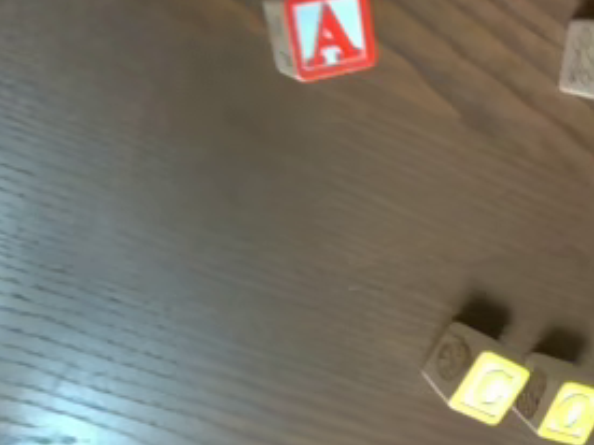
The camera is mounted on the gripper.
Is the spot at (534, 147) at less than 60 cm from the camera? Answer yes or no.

yes

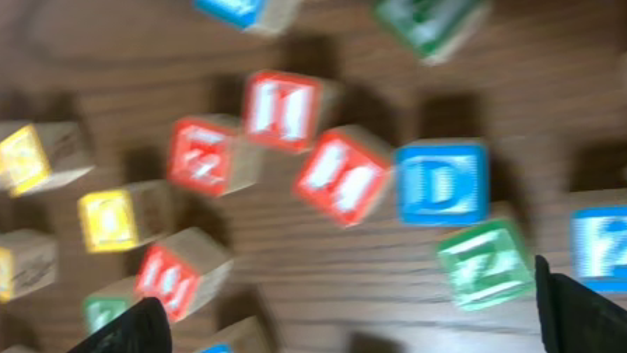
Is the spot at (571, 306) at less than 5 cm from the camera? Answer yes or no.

no

